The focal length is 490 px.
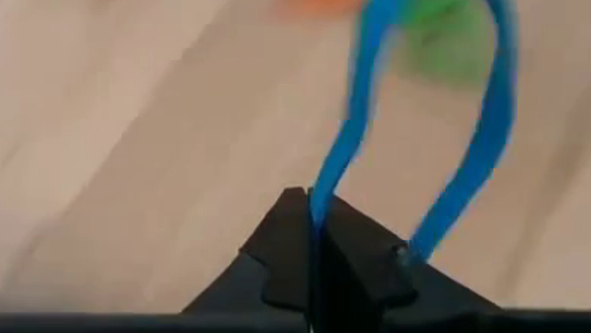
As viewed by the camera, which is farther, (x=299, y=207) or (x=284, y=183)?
(x=284, y=183)

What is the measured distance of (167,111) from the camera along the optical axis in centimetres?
23.0

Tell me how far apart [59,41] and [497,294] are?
0.244m

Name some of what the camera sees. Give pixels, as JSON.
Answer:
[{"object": "blue rubber band", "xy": [432, 81]}]

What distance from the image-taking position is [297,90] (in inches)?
9.60

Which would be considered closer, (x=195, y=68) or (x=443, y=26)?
(x=195, y=68)

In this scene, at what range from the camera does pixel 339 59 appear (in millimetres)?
251

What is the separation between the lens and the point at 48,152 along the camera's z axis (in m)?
0.217

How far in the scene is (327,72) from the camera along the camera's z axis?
249 mm

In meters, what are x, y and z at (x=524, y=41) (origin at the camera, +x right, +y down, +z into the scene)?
(0.125, -0.069, 0.272)

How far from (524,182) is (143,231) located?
189 millimetres

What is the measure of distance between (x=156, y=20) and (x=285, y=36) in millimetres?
67

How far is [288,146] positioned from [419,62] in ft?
0.277

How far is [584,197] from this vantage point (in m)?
0.259

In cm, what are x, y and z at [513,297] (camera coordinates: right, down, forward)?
(10.2, 6.1, 24.2)

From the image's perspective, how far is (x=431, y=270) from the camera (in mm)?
71

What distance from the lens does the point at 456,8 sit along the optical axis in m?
0.268

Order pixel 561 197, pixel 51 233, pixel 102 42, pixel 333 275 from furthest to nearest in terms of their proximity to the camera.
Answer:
pixel 561 197, pixel 102 42, pixel 51 233, pixel 333 275
